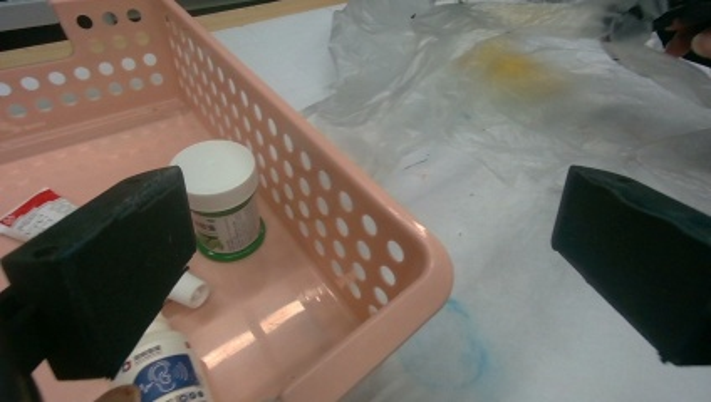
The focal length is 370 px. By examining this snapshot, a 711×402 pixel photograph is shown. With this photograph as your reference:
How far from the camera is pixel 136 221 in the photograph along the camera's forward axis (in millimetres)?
65

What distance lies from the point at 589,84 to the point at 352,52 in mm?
249

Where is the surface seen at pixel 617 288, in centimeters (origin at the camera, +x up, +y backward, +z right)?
(-1.7, -7.0, 5.1)

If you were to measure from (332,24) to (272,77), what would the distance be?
12.8 centimetres

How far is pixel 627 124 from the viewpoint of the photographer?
33.1cm

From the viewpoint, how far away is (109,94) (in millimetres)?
270

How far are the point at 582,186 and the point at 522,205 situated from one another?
0.190m

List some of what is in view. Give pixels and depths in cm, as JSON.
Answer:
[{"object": "basket wall", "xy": [369, 252], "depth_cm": 14.8}, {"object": "table", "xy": [445, 344], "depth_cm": 18.1}, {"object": "small white bottle", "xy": [163, 372], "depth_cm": 13.3}, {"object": "white-lidded jar", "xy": [220, 196], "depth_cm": 16.5}]

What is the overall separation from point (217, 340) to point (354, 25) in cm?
37.1

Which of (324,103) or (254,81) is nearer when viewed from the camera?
(254,81)

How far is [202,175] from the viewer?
6.68 inches

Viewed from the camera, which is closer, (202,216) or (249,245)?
(202,216)

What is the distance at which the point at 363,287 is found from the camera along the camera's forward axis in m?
0.165

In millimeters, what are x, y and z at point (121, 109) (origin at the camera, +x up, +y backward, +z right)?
(71, -281, -182)

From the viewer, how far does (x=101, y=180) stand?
23.6 centimetres

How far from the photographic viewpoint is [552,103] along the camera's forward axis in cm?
34.6

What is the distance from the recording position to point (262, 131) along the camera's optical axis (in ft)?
0.623
